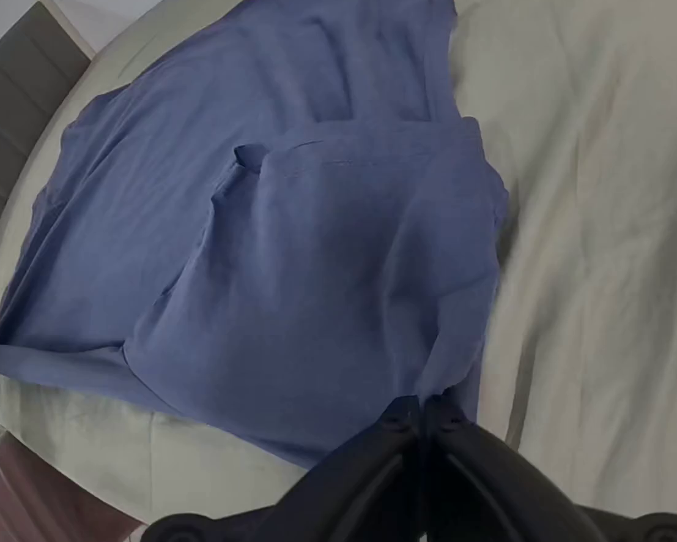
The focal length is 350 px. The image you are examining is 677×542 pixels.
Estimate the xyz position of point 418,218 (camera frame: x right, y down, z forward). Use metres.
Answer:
(0.034, -0.023, 0.145)

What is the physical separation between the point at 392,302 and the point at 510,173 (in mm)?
94

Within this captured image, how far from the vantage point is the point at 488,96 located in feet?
0.606

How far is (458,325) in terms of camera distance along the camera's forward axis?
0.127m

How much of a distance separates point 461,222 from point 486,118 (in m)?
0.088

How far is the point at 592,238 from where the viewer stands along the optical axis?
0.435 feet

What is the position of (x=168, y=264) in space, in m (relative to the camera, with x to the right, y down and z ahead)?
(-0.126, -0.003, 0.240)

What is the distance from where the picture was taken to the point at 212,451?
17.4 centimetres

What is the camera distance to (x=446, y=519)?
77 mm

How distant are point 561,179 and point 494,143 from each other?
44mm

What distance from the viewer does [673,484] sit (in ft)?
0.264

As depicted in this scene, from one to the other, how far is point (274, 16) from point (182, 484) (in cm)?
42.1

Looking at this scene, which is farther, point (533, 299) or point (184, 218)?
point (184, 218)

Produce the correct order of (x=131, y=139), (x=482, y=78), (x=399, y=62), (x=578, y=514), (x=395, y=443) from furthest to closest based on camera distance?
(x=131, y=139)
(x=399, y=62)
(x=482, y=78)
(x=395, y=443)
(x=578, y=514)

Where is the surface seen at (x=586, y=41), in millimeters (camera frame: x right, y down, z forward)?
(174, -174, 173)

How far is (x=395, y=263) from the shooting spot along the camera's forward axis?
146 millimetres

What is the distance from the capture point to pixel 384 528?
0.222 ft

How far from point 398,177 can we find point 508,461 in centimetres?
13.0

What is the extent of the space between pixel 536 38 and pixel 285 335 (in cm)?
26.2

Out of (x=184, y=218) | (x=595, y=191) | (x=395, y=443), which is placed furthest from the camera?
(x=184, y=218)

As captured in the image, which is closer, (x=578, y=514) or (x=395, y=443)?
(x=578, y=514)

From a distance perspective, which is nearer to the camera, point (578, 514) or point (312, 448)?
point (578, 514)

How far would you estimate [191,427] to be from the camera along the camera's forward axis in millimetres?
185
